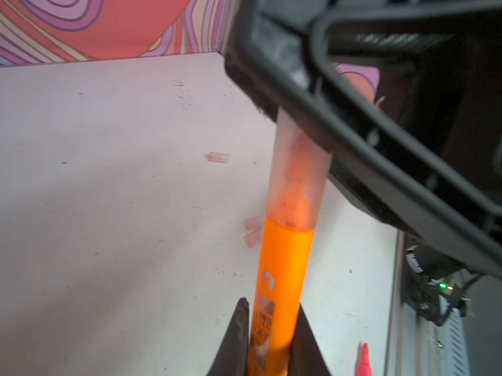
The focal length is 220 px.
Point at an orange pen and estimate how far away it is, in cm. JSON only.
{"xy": [272, 320], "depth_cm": 6.3}
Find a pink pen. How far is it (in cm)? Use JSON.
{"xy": [364, 370], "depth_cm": 24.7}
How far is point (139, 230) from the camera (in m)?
0.267
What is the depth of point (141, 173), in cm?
32.1
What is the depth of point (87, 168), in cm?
29.8
